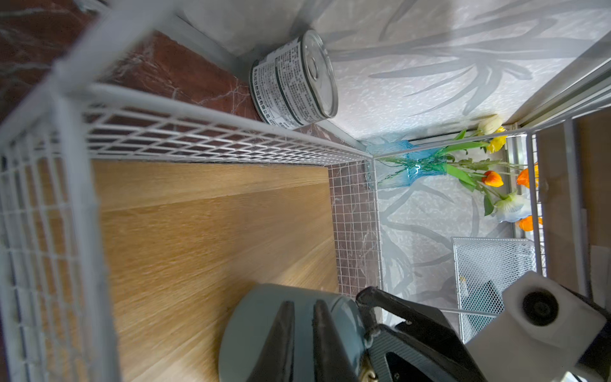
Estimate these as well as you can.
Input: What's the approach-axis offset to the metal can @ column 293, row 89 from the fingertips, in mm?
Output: Estimated 143 millimetres.
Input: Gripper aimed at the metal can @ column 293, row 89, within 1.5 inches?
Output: nope
